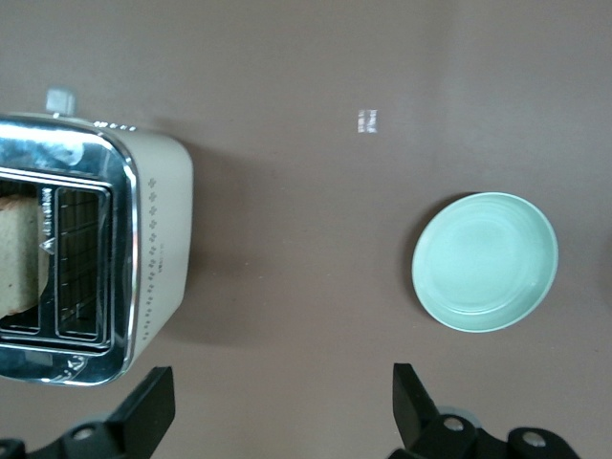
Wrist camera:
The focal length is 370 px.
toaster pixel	(158, 240)
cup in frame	No.
